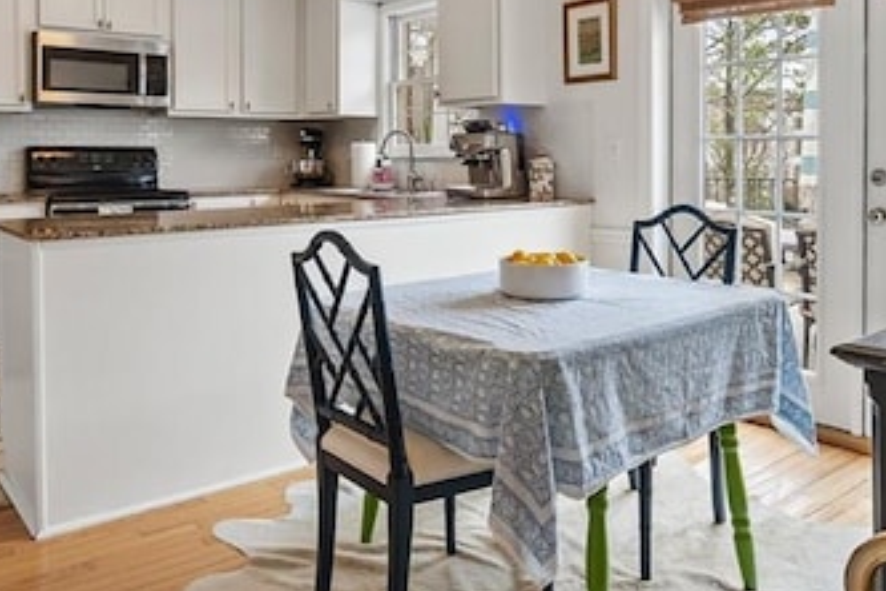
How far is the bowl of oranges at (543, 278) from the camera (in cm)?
218.4
